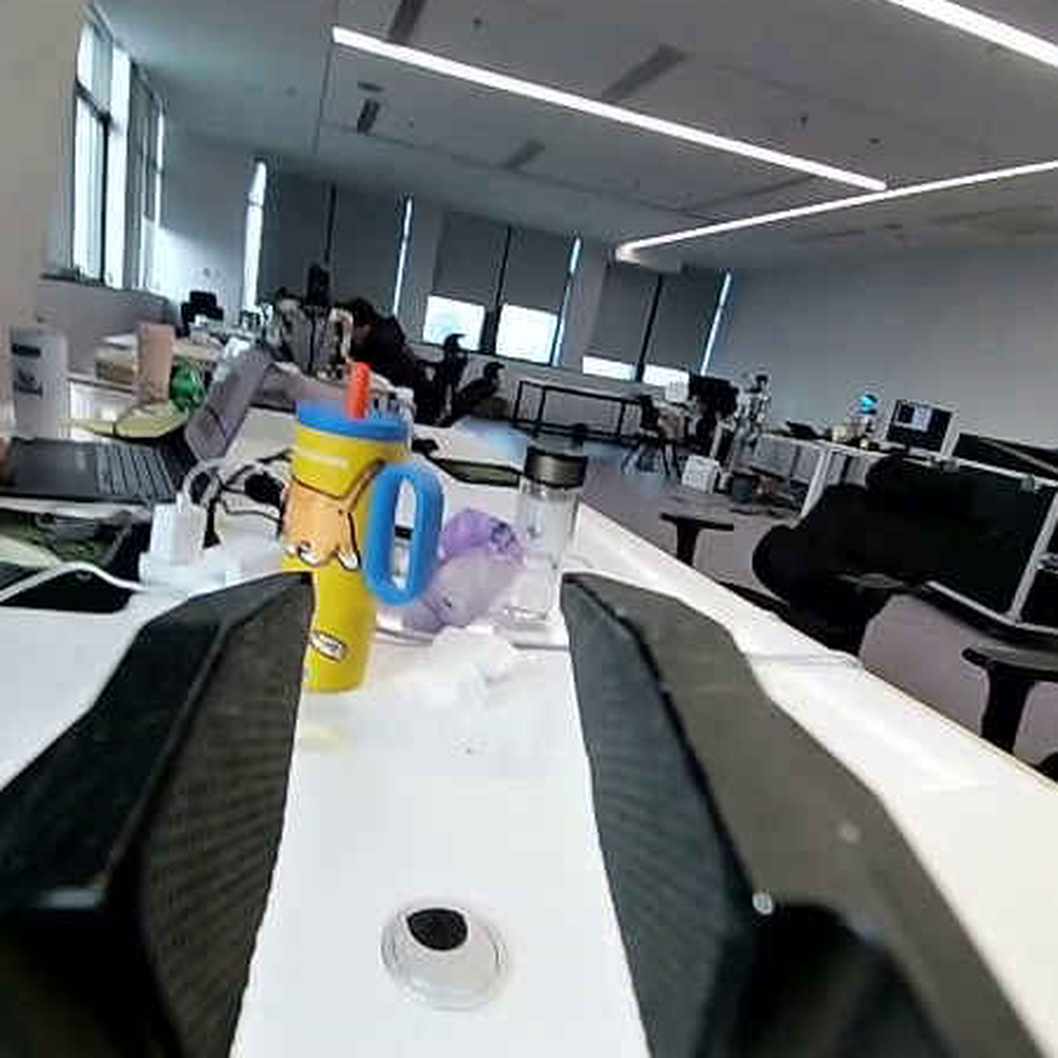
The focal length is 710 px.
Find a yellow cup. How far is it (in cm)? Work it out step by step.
Location: (349, 459)
Edge pixels: (342, 689), (376, 413)
Size in pixels = sqrt((376 - 342)^2 + (689 - 413)^2) = 278 px
Physical size: about 21.2 cm
Distance = focal length * physical size / size in pixels = 710 * 21.2 / 278 = 54.1 cm
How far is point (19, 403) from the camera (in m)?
1.19
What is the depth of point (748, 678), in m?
0.07
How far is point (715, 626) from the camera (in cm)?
7.5
